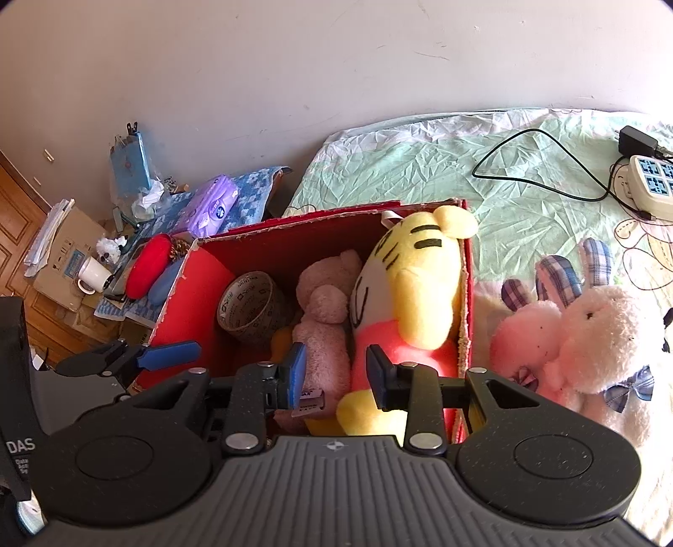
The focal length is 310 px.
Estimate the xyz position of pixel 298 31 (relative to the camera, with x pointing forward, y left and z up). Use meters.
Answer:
(0.441, 0.070, 0.439)

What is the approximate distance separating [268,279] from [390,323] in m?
0.199

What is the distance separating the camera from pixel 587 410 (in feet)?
0.428

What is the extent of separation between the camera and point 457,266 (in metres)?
0.177

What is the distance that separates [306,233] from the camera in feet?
0.931

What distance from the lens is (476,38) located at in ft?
1.191

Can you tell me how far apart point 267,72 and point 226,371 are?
55.6 centimetres

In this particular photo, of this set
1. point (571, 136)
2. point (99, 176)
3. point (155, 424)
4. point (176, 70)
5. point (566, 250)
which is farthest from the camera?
point (99, 176)

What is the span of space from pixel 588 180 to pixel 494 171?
0.464 feet

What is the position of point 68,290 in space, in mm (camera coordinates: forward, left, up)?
(842, 993, -63)

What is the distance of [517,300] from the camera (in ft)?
0.836

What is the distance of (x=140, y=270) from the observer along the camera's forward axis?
559 millimetres

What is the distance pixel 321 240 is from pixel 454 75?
40.8 cm

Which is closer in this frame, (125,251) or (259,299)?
(259,299)

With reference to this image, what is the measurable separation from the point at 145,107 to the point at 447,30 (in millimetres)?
777

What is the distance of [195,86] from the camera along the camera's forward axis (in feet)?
1.933

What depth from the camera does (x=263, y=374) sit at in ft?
0.294

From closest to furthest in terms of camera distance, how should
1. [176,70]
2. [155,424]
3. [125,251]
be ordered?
[155,424] < [176,70] < [125,251]

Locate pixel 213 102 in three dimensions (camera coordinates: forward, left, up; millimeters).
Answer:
(624, 294, 406)

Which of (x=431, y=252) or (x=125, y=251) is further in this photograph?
(x=125, y=251)

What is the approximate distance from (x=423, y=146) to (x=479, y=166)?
113mm

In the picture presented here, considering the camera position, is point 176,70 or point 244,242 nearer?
point 244,242

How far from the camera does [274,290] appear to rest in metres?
0.339
